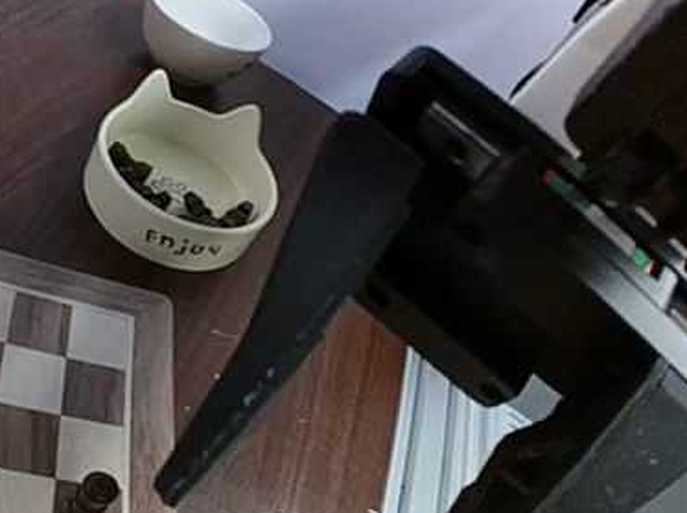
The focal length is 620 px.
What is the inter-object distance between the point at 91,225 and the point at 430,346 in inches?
10.51

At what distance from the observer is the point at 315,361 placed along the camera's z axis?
39.4cm

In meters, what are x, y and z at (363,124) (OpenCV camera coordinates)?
(0.004, -0.025, 0.115)

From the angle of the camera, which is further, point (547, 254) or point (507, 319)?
point (507, 319)

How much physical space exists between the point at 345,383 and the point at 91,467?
0.191m

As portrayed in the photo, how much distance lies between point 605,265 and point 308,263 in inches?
2.24

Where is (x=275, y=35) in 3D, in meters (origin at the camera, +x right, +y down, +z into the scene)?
(-0.074, -0.249, 0.667)

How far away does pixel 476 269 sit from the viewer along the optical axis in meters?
0.126

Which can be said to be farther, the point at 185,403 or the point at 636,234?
the point at 185,403

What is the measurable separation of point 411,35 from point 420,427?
0.426 metres

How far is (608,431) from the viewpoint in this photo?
106 mm

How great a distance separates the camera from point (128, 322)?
0.299 meters

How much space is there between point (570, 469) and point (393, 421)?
0.980ft

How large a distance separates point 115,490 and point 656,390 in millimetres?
175

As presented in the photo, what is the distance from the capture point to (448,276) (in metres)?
0.151

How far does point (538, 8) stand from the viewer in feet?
1.974

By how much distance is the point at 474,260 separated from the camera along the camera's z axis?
0.408ft

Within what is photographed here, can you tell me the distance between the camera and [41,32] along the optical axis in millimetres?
454

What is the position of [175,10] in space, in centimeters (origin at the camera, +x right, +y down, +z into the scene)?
(-14.7, -22.2, 51.1)

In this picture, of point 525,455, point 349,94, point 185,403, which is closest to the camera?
point 525,455

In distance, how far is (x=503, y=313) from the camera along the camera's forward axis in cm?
14.7

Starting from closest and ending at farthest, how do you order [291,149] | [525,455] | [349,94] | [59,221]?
[525,455]
[59,221]
[291,149]
[349,94]

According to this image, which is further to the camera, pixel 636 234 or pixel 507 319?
pixel 507 319
